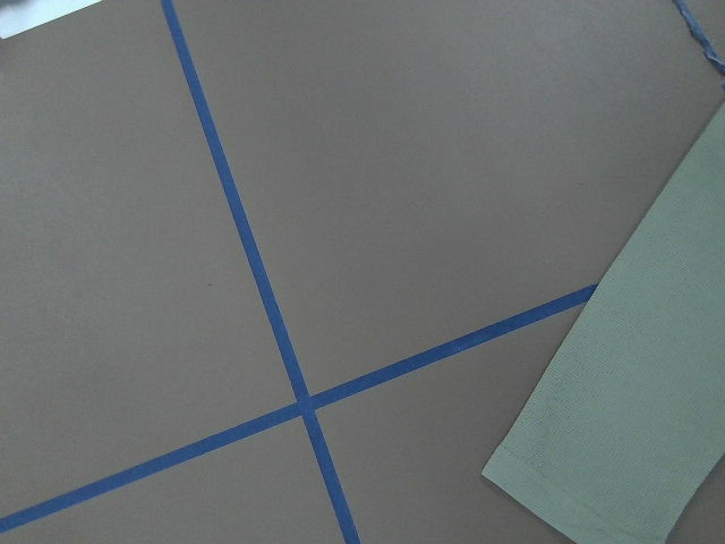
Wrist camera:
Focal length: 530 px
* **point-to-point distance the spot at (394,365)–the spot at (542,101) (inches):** 10
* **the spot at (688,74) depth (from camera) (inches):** 17
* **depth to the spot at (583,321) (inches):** 15
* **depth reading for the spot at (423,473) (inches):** 15
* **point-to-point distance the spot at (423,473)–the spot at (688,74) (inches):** 15
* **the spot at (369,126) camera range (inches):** 17
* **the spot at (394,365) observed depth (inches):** 15
